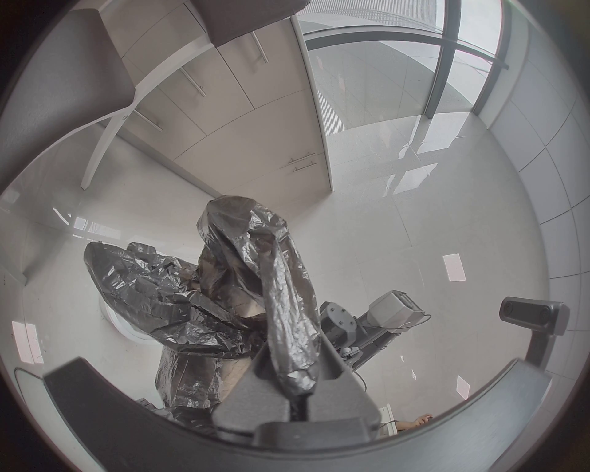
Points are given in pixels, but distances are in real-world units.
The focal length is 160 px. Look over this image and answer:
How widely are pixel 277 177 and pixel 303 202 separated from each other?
36.2 centimetres

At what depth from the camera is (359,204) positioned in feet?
3.591

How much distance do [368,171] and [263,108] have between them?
0.942 metres

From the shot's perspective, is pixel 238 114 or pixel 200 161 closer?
pixel 238 114

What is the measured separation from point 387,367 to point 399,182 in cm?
133.9

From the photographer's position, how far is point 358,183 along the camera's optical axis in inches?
44.56

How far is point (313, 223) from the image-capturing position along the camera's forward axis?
116.3 centimetres

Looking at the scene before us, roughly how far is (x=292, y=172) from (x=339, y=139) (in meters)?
0.747

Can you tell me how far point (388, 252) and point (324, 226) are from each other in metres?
0.483

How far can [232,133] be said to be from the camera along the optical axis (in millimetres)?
564

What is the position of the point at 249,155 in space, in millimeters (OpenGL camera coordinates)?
(-219, 392, -709)

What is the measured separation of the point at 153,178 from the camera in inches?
22.52

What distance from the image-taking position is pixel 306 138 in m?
0.681

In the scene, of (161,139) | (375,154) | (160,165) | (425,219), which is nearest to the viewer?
(161,139)

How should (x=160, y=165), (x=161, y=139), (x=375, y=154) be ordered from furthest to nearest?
(x=375, y=154) → (x=160, y=165) → (x=161, y=139)

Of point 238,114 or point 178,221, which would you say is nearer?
point 238,114

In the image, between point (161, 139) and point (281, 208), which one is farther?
point (281, 208)

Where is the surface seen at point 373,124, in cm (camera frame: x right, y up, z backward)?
(73.9, 104.6, -121.0)

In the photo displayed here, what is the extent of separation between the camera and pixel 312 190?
3.704 ft

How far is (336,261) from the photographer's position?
1052 mm

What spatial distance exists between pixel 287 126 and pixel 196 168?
18.99 inches

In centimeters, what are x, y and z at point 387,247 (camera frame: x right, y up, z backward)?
(61.7, -7.2, -97.2)

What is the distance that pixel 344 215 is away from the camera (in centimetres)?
110.8
